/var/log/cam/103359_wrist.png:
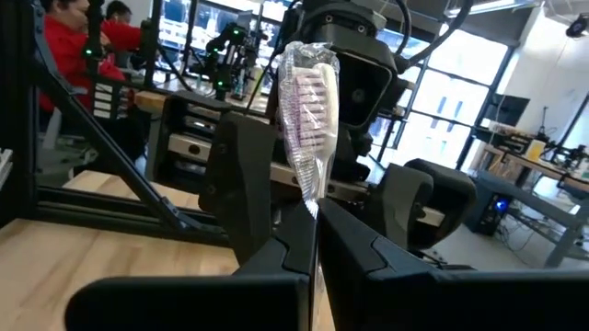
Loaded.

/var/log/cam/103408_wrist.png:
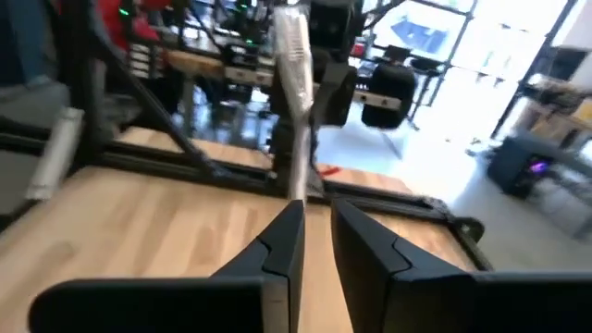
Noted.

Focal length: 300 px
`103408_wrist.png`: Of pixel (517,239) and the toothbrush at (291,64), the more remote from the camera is pixel (517,239).
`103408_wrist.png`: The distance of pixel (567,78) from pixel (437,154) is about 5.0 ft.
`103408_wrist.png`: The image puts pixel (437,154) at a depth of 11.1 ft.
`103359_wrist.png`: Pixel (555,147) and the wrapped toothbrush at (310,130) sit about 13.6 ft from each other.
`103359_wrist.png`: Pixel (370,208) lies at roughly 0.5 ft from the camera.
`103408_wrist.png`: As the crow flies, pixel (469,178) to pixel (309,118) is 10.6 ft.
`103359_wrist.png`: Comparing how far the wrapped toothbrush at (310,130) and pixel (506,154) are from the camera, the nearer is the wrapped toothbrush at (310,130).
